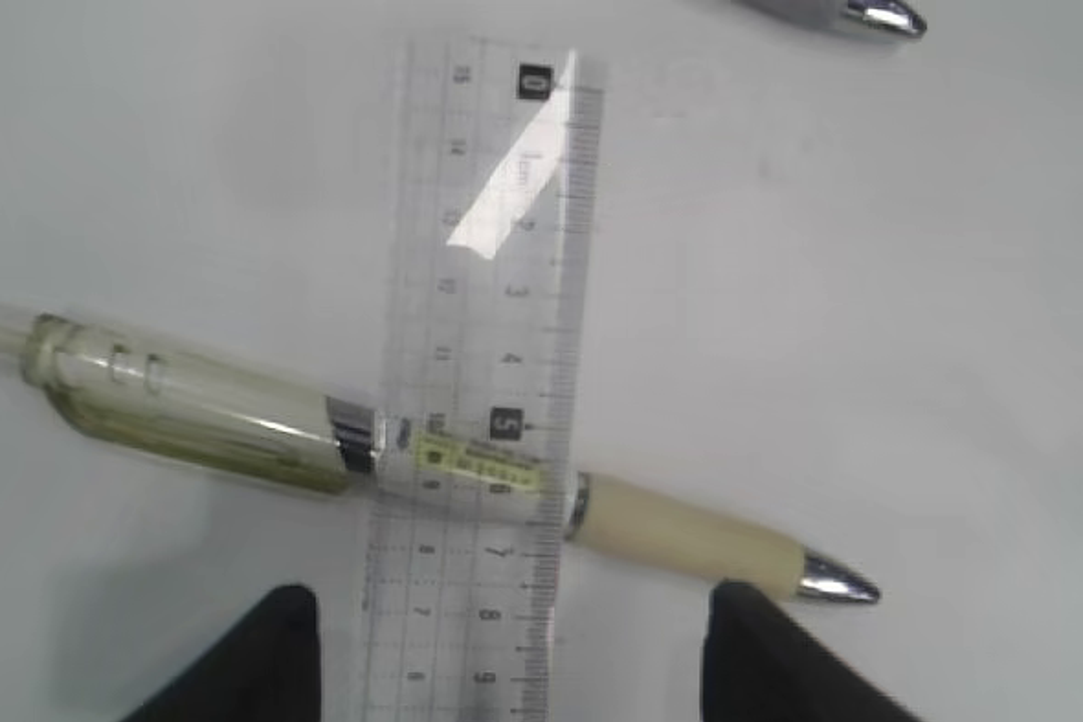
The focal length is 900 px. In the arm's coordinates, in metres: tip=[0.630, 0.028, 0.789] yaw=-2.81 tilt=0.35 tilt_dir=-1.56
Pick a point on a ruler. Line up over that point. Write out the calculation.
Ruler: at (502, 120)
Spot straight below the gripper: (498, 607)
Gap right in the picture ≈ -0.001 m
Gap up in the picture ≈ 0.074 m
Picture right, in the arm's axes = (cos(yaw), sin(yaw)) = (cos(-2.81), sin(-2.81)) = (-0.946, -0.326)
Picture up, in the arm's axes = (-sin(yaw), cos(yaw)) = (0.326, -0.946)
Move = gap right × picture right + gap up × picture up = -0.001 × (-0.946, -0.326) + 0.074 × (0.326, -0.946) = (0.025, -0.070) m
Target = tip + move = (0.630, 0.028) + (0.025, -0.070) = (0.655, -0.042) m
Distance to move = √(0.025² + (-0.070)²) = 0.074 m
Lined up before moving (within 0.02 m)? 0.074 ≥ 0.02, so no
